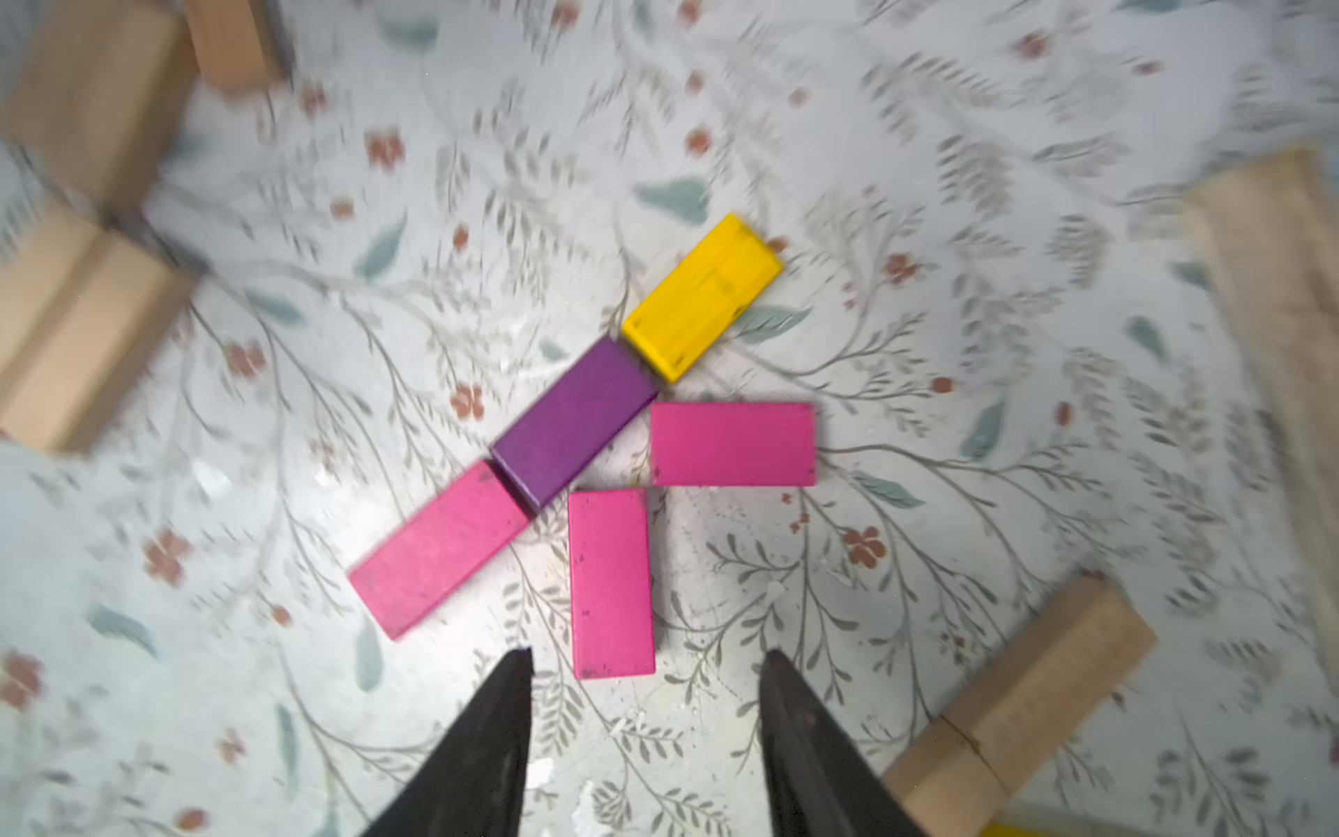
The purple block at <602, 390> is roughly 3 cm across.
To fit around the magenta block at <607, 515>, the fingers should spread 3 cm.
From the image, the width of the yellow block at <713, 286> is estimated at 3 cm.
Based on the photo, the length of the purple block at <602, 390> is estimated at 6 cm.
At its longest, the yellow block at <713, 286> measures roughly 6 cm.
